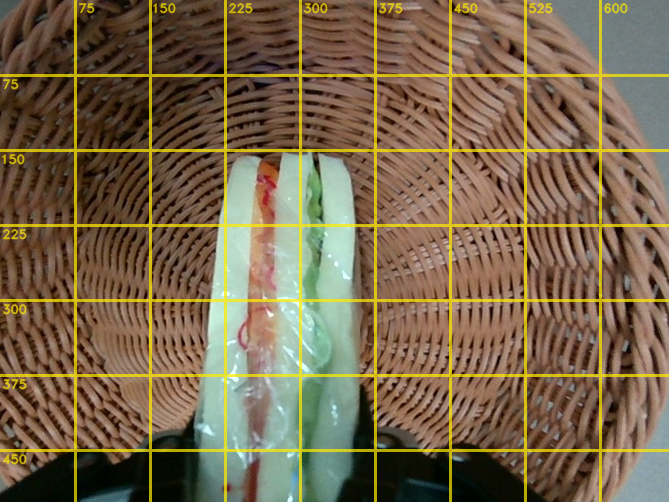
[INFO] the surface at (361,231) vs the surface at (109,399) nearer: surface at (361,231)
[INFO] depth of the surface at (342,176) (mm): 172
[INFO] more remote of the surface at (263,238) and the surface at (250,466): surface at (263,238)
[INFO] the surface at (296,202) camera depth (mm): 158
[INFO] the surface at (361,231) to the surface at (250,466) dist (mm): 109
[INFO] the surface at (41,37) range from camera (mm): 152
